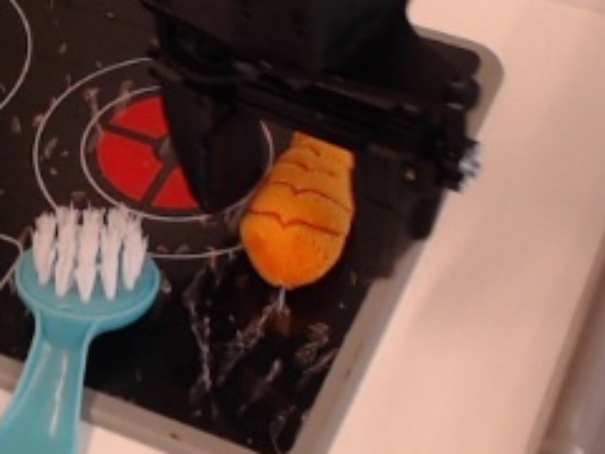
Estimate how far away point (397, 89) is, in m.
0.378
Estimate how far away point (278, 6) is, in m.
0.383
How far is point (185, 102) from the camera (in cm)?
42.5
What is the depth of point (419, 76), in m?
0.381
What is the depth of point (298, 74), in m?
0.391
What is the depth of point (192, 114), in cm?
42.6
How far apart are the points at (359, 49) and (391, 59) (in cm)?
1.0
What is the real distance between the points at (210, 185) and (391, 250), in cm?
6.2
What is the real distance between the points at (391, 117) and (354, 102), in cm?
2.0
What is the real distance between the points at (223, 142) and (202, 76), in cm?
2.6
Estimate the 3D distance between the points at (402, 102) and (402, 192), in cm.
2.3
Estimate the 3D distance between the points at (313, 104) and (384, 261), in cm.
4.6
